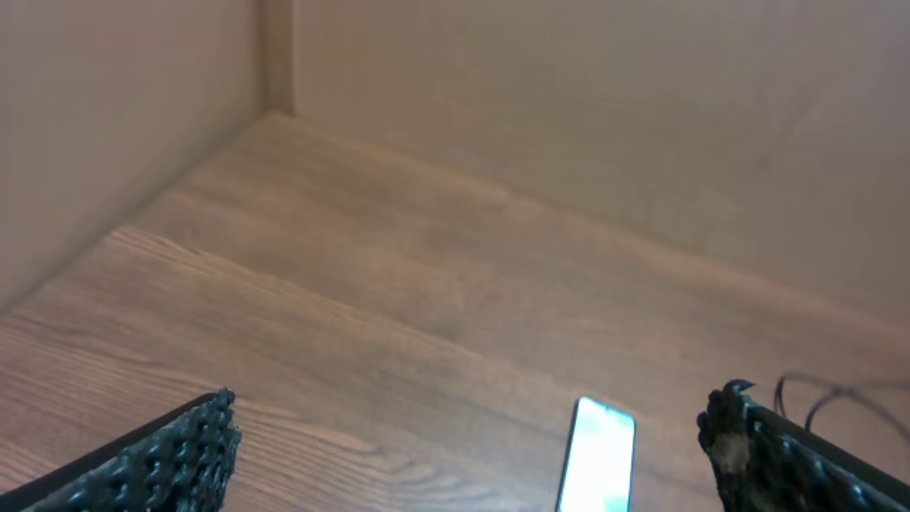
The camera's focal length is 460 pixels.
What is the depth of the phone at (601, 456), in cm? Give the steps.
Real size ~ 8.6 cm
Edge pixels: (564, 453), (634, 459)
Apparent size = sqrt((634 - 564)**2 + (459 - 453)**2) = 70 px
Distance = focal length * real size / apparent size = 460 * 8.6 / 70 = 56.5 cm
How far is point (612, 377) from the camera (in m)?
0.624
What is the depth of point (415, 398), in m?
0.550
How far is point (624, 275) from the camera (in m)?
0.772
